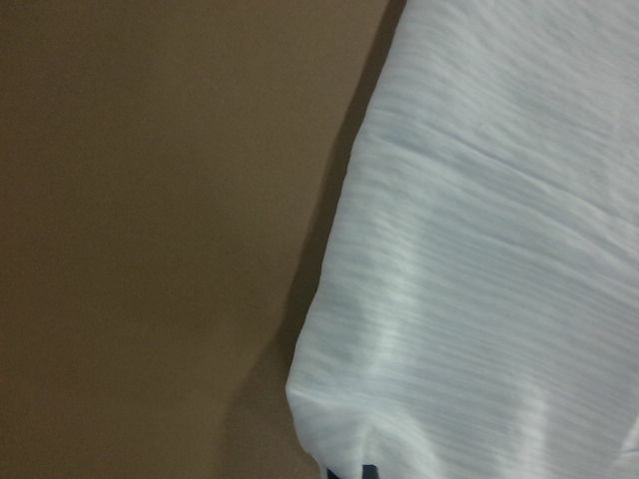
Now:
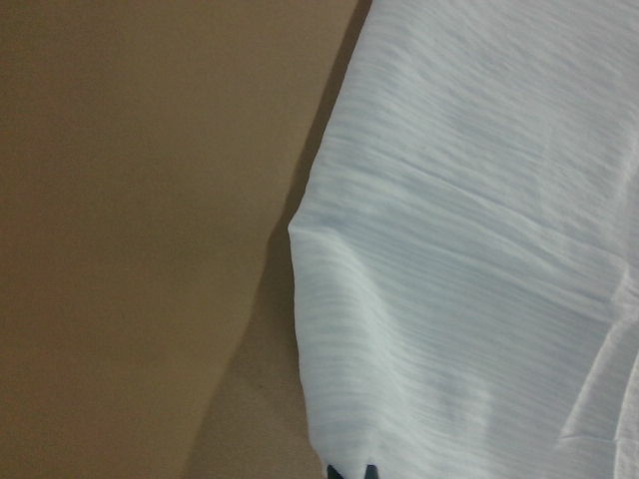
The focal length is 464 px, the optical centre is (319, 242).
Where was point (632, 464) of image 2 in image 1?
out of view
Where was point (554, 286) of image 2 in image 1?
[620, 284]
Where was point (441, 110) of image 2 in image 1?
[501, 81]
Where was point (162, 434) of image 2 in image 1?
[180, 445]
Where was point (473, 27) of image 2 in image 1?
out of view
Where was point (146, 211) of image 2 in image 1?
[165, 190]
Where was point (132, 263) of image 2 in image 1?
[148, 250]
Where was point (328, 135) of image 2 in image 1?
[374, 106]
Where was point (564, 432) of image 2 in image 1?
[626, 446]
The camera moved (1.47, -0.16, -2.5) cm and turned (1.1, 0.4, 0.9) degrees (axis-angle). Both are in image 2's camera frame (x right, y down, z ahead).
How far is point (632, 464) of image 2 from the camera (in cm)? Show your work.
In image 1: out of view, so can't triangulate
Depth by eye ≈ 23.6 cm
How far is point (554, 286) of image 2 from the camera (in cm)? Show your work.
In image 1: (620, 284)
Lens distortion: small
Without the rotation = (620, 284) rotated by (-1.1, -0.4, -0.9) degrees = (617, 288)
Parallax in x = 617 - 554 = 63 px
Pixels from centre = 617 - 319 = 298 px
Depth = (focal length · move right - pixels from centre · move ahead) / parallax = (464 · 1.47 - 298 · (-2.5)) / 63 = (682.08 - (-745)) / 63 = 1427.08 / 63 = 22.7 cm
